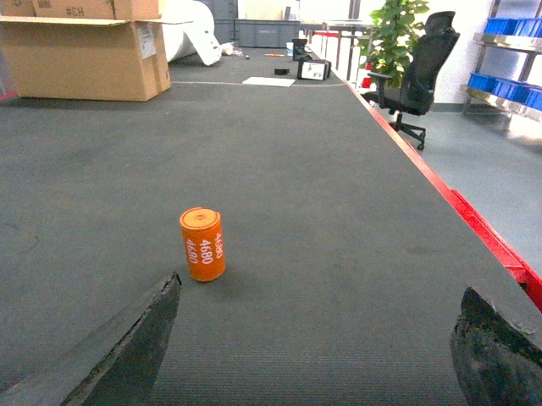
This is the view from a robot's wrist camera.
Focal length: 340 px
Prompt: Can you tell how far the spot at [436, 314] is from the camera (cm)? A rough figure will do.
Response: About 39cm.

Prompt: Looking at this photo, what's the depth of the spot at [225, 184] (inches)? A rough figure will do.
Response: Roughly 26in.

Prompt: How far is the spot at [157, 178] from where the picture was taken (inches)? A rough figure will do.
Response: The camera is 26in from the spot at [157, 178].

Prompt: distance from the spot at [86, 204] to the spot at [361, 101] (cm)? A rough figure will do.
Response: About 102cm, straight-line.

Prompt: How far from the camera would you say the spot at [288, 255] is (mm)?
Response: I'd say 466mm.

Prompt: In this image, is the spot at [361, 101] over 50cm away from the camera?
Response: Yes

